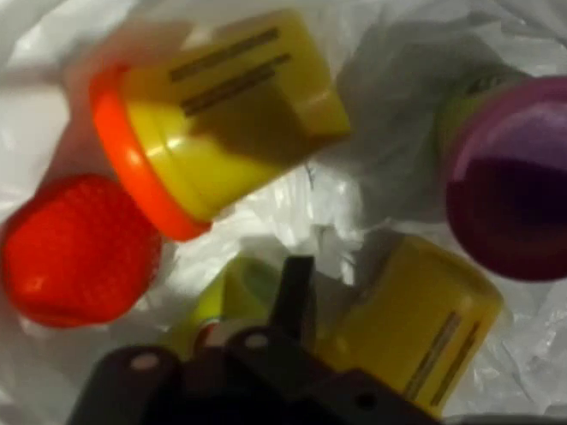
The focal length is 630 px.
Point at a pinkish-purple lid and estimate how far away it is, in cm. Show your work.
Position in the image: (552, 155)
Edges: (549, 77), (549, 279)
Apparent size = 279 − 77 = 202 px
True size ≈ 5.1 cm
Depth = focal length × true size / apparent size = 630 × 5.1 / 202 = 15.9 cm
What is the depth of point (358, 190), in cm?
20.0
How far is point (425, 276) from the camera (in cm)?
18.9
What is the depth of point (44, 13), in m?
0.140
